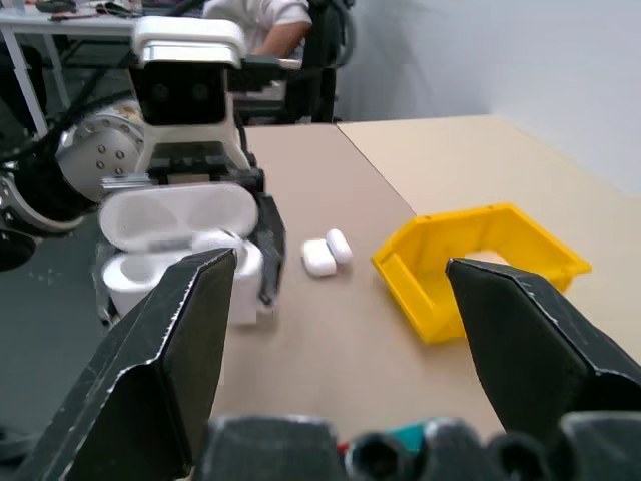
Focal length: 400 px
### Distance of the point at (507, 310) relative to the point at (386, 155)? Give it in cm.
65.3 cm

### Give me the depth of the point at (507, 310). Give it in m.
0.075 m

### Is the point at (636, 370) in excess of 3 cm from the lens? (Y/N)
Y

